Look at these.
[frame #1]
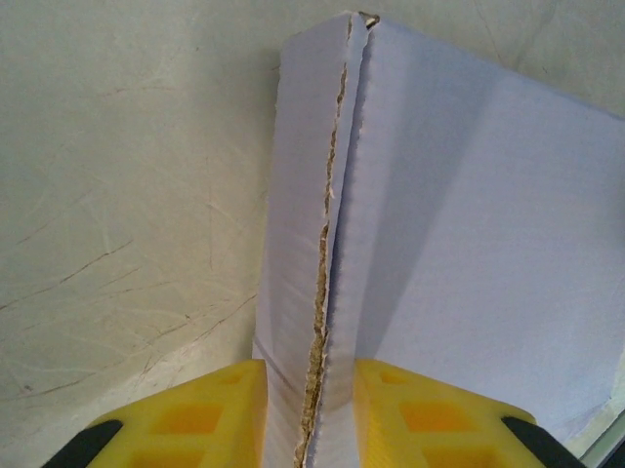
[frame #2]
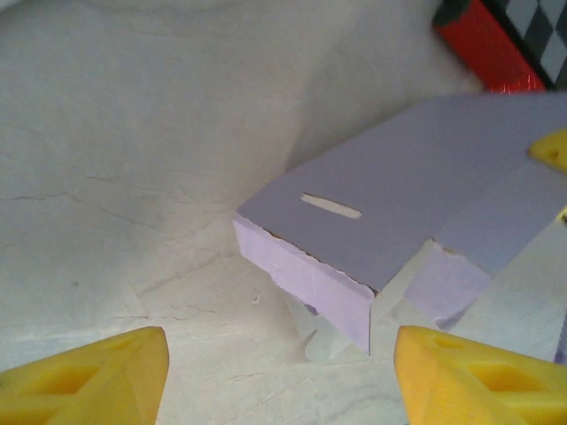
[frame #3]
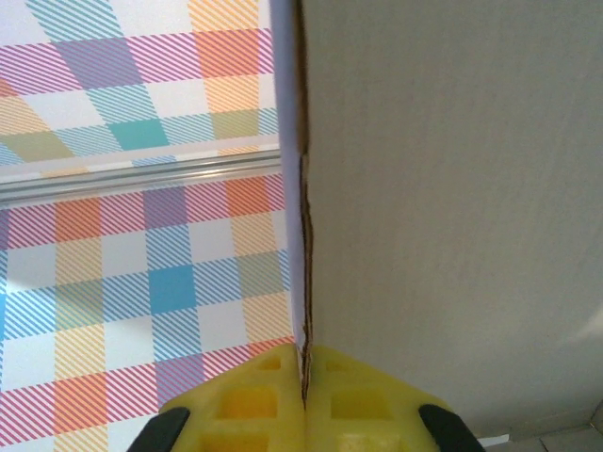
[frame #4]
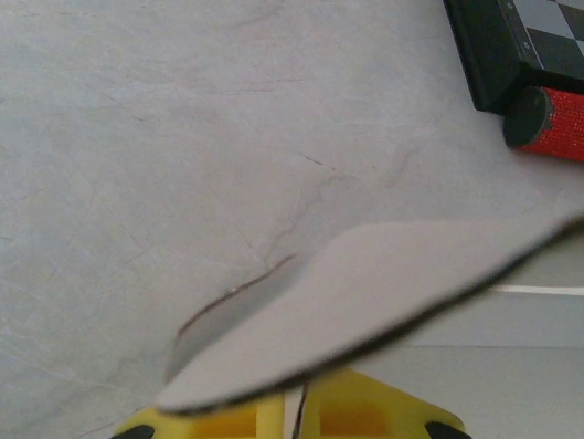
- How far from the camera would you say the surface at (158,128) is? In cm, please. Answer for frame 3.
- Around 66.7 centimeters.
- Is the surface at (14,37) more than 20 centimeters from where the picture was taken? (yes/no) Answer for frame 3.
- yes
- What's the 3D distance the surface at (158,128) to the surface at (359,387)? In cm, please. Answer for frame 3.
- Somewhere around 68.4 centimeters.
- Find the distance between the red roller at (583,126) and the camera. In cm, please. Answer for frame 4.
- 25.8 centimeters from the camera.
